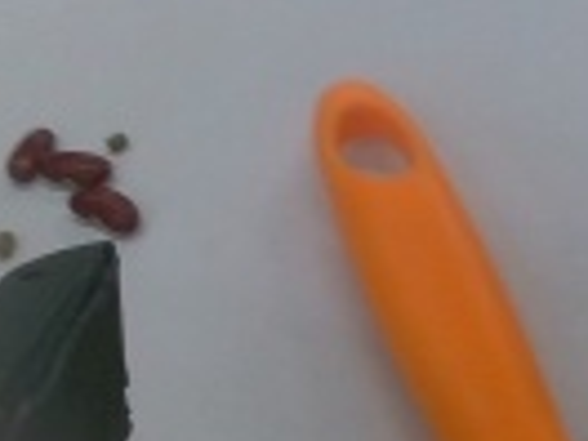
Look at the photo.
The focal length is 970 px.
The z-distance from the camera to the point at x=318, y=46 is 9.7 inches.
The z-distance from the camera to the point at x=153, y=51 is 9.9 inches.
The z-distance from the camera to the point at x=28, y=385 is 2.9 inches.
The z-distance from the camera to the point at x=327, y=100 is 8.8 inches.
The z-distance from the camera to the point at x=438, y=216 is 7.5 inches.
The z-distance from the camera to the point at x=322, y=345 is 7.1 inches.
